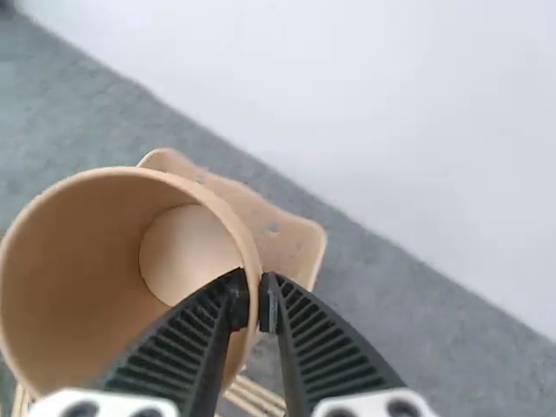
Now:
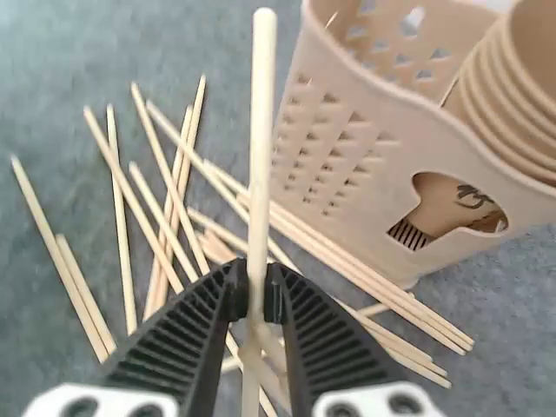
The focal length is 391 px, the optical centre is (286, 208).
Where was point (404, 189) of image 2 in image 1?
hidden
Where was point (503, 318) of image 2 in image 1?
hidden
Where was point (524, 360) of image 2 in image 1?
hidden
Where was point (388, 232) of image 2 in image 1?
hidden
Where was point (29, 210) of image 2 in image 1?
out of view
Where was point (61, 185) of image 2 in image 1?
out of view
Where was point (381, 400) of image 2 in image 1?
on the gripper
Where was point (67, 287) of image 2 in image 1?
out of view
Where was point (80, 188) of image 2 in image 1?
out of view
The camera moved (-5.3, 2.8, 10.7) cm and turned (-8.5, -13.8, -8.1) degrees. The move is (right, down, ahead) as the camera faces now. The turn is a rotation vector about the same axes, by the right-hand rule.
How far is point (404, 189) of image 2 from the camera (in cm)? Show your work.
Same point in image 1: hidden, so can't triangulate
Depth ≈ 20.0 cm
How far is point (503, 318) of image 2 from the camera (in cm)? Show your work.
Same point in image 1: hidden, so can't triangulate
Depth ≈ 29.9 cm
